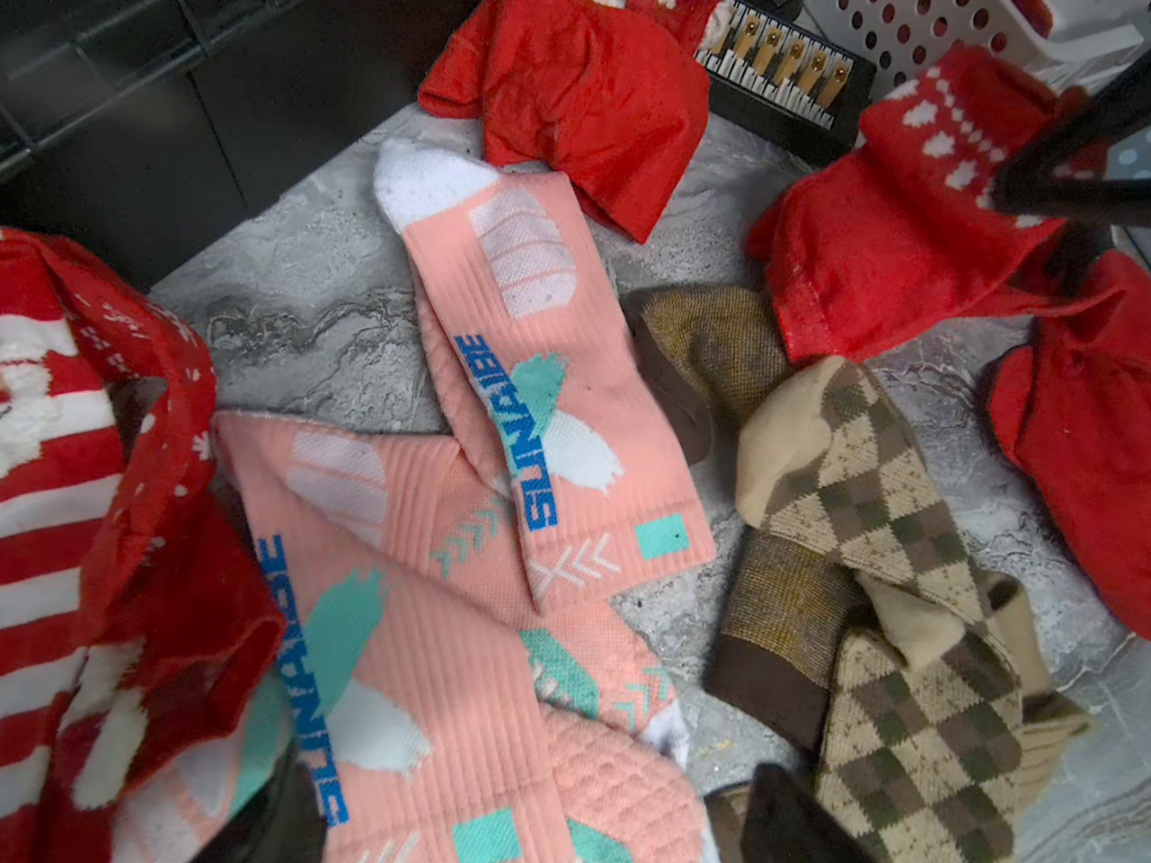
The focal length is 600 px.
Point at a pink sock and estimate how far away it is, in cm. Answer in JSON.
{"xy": [557, 419], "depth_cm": 23.9}
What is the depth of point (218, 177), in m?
0.248
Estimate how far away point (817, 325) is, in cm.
25.5
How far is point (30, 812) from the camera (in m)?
0.169
